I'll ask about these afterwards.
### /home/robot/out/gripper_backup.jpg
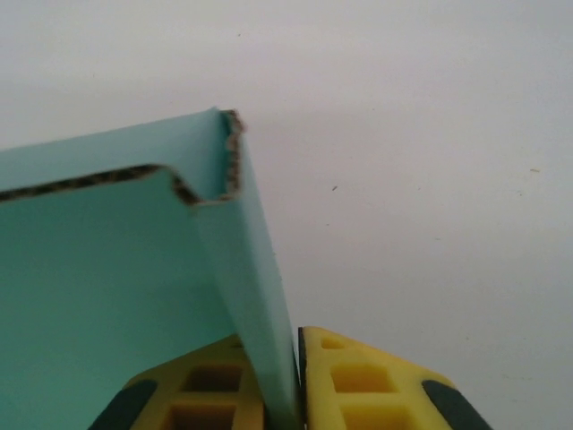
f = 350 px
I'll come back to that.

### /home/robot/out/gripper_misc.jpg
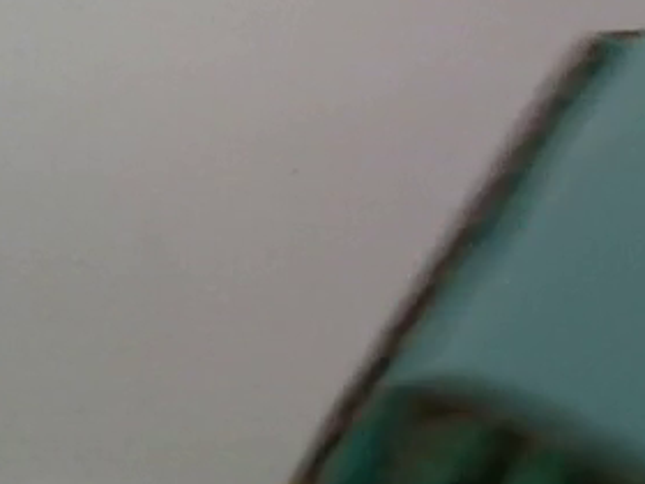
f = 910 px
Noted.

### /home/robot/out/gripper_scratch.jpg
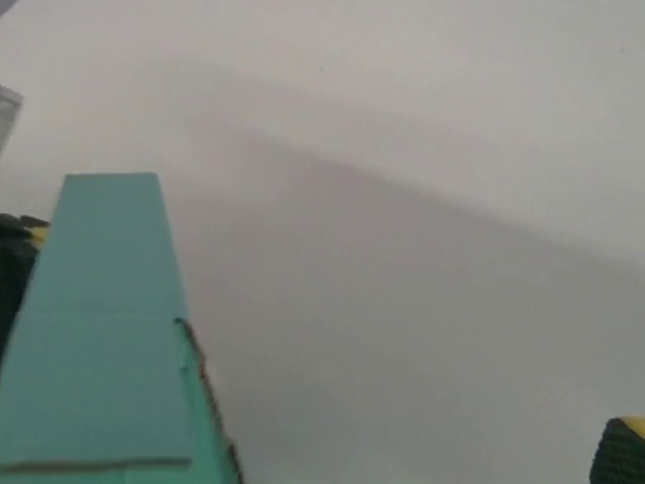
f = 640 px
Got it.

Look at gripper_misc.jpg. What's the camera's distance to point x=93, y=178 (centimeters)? Around 18.9 centimeters.
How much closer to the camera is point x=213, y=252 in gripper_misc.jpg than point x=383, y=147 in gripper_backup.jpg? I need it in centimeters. 4.5 centimeters.
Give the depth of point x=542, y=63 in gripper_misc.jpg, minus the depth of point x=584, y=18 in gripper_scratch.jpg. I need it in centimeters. -21.9 centimeters.
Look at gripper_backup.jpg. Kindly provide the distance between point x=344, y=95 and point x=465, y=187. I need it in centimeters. Around 10.4 centimeters.
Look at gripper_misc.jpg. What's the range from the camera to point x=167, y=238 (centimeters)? Around 18.7 centimeters.
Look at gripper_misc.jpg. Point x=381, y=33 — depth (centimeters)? Around 20.5 centimeters.
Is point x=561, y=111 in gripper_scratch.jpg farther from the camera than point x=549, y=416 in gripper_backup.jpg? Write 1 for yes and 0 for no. 1
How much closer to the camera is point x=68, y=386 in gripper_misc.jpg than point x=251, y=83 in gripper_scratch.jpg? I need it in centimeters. 30.7 centimeters.
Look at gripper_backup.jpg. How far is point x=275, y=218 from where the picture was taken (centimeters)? Around 21.2 centimeters.
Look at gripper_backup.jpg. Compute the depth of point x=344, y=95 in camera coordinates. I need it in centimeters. Around 25.2 centimeters.
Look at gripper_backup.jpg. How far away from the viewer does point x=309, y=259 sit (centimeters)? Around 20.1 centimeters.
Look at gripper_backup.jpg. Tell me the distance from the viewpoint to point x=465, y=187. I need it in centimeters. Around 21.8 centimeters.
